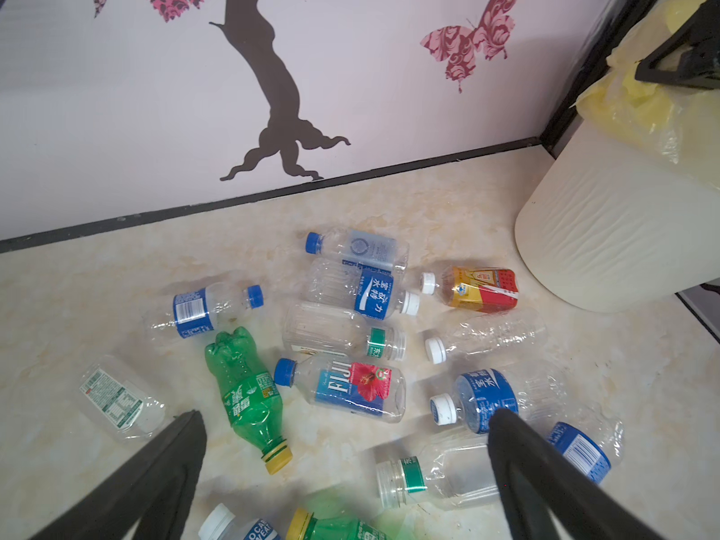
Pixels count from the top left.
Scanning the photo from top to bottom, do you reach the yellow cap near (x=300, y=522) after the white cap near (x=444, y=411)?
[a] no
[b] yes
b
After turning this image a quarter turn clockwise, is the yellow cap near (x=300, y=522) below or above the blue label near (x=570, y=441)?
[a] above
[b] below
a
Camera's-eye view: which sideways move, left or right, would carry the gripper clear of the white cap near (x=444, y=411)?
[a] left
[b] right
a
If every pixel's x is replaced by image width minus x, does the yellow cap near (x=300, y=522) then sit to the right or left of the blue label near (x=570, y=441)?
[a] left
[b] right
b
